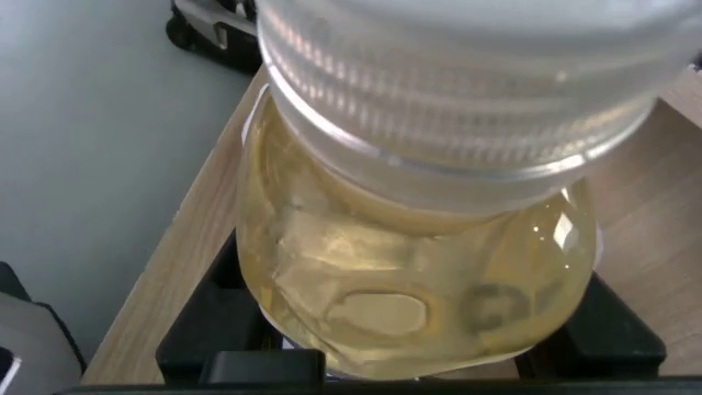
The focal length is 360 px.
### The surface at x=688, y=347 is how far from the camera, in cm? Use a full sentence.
The surface at x=688, y=347 has a depth from the camera of 33.9 centimeters.

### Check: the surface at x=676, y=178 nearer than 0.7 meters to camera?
Yes.

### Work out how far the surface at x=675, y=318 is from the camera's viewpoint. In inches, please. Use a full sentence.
The distance from the camera to the surface at x=675, y=318 is 13.8 inches.

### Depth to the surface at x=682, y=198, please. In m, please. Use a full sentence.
The distance from the camera to the surface at x=682, y=198 is 0.336 meters.

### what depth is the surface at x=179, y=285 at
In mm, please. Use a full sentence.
The surface at x=179, y=285 sits 245 millimeters from the camera.

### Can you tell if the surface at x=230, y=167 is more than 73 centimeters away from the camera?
No.

